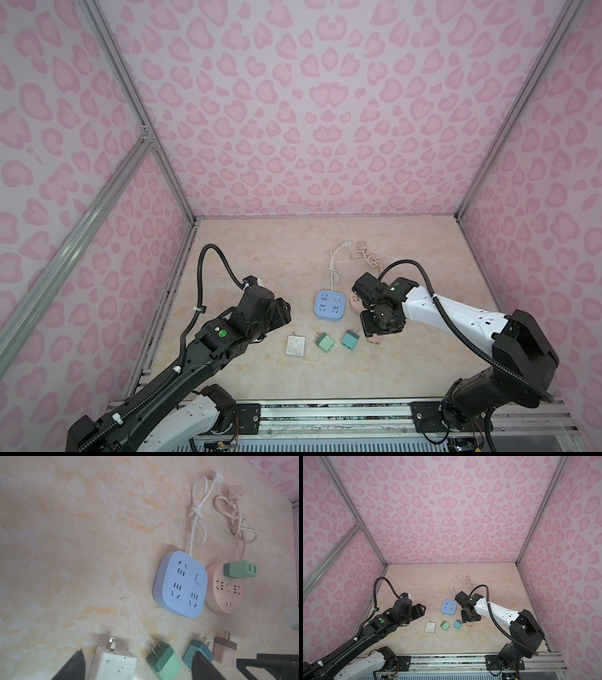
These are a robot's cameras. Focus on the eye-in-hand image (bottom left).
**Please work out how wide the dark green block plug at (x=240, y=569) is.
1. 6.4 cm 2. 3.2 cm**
2

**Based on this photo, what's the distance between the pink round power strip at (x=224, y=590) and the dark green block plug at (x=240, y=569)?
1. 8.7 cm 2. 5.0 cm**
2

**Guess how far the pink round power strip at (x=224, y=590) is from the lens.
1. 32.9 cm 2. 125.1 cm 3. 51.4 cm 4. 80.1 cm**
1

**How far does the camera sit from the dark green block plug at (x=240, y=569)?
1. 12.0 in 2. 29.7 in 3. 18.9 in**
1

